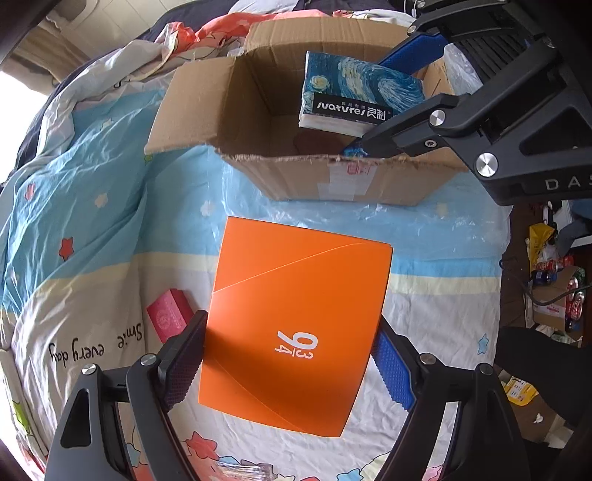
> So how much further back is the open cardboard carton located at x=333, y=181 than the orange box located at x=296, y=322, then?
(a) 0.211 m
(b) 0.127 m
b
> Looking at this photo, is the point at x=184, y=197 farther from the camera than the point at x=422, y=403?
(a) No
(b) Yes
b
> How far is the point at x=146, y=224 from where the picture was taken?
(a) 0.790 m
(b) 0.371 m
b
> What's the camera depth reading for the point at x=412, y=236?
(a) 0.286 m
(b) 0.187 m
a
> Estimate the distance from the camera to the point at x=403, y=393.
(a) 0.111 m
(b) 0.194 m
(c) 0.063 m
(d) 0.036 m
c
